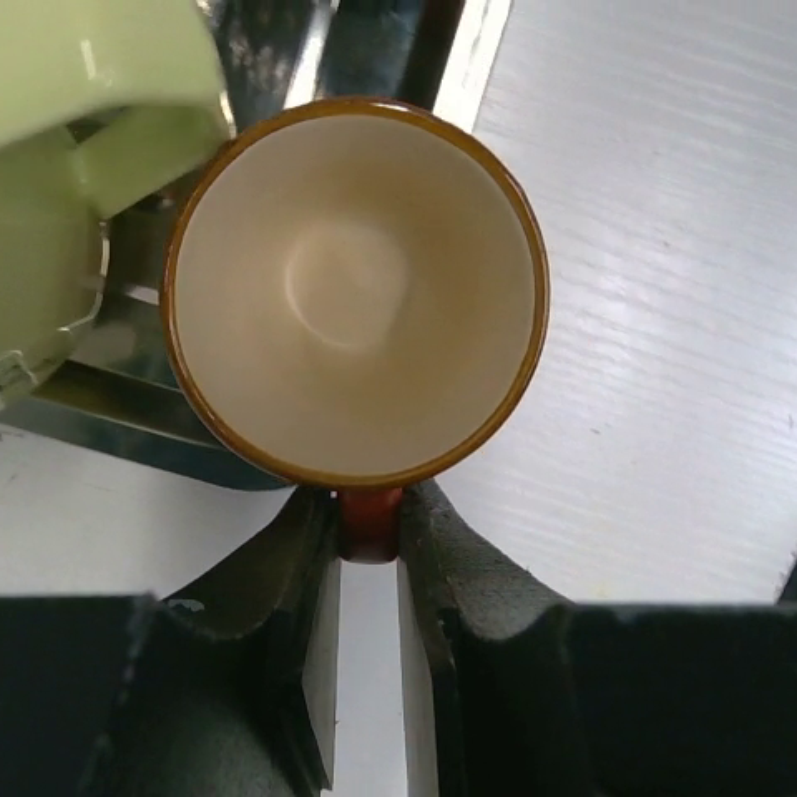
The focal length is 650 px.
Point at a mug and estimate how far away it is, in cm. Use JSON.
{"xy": [354, 289], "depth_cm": 12.5}
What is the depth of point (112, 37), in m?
0.082
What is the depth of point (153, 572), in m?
0.189
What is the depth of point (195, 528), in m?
0.186
